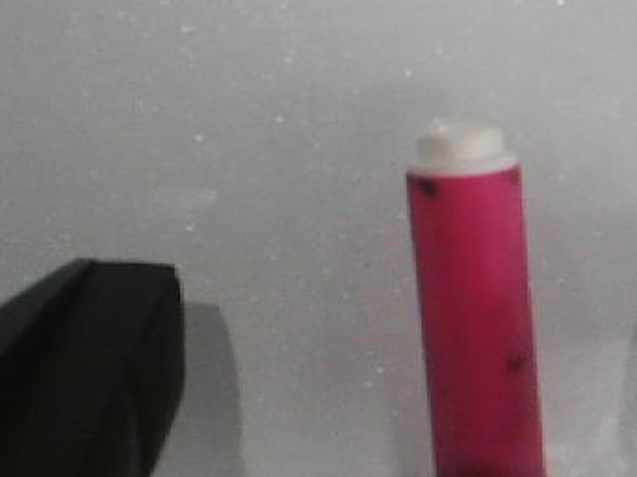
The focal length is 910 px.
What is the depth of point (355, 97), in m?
0.135
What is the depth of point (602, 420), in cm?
13.9
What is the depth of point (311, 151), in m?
0.136
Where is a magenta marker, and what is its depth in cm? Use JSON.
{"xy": [467, 179], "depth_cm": 12.2}
